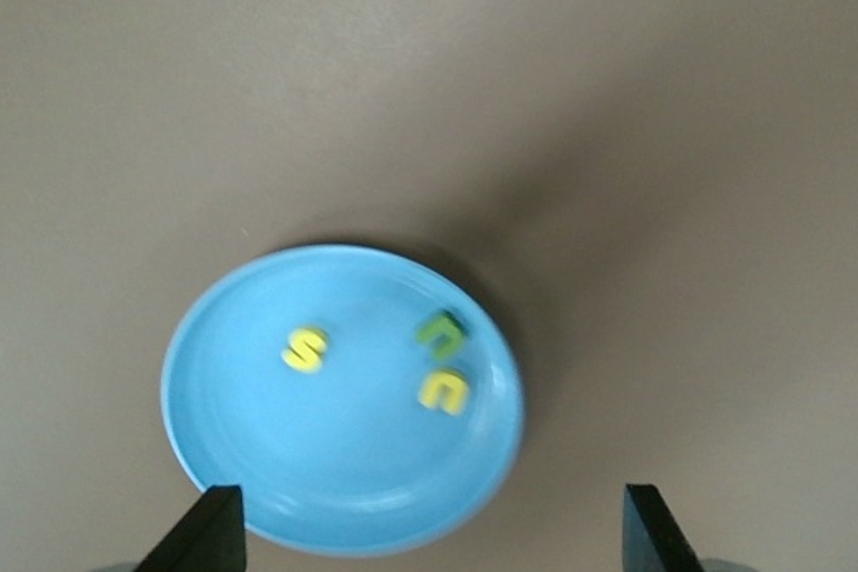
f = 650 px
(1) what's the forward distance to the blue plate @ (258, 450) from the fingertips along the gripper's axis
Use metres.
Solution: 0.208 metres or so.
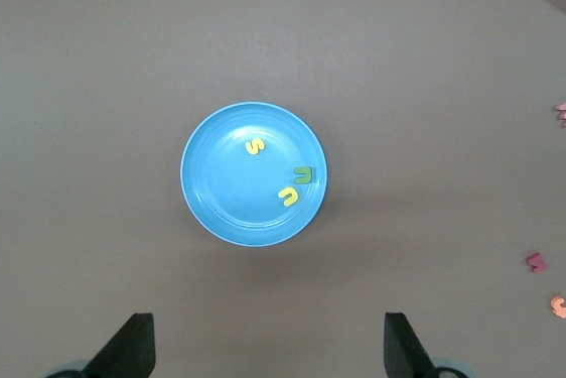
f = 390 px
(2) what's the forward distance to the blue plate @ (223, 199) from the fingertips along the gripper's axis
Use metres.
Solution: 0.384 metres or so.
